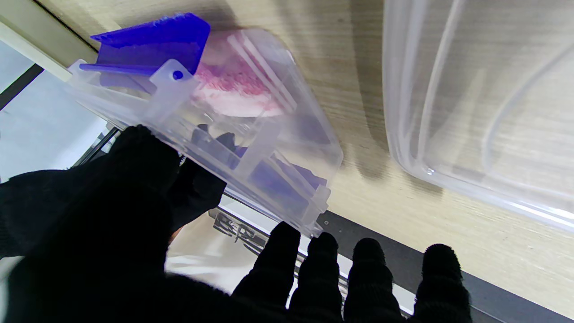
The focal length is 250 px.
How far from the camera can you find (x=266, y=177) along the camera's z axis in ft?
0.353

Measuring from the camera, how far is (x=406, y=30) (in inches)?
2.93

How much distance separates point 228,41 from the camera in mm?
115

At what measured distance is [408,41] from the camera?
0.077 m

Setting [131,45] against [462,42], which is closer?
[462,42]

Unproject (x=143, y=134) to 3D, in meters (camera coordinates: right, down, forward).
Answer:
(-0.050, -0.010, 0.083)

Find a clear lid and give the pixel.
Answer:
[484,112]

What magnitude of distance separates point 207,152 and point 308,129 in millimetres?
62

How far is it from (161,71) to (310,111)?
0.240 ft

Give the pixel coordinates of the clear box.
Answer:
[250,148]

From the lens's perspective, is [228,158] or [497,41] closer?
[497,41]

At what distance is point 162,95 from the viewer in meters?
0.085

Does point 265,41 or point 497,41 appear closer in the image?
point 497,41

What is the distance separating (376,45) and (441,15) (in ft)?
0.082

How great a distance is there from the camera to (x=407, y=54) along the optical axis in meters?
0.081

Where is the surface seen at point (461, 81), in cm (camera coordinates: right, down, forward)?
(5.5, -2.7, 8.0)

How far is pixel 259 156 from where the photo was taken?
0.104 metres

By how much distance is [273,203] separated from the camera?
4.38 inches
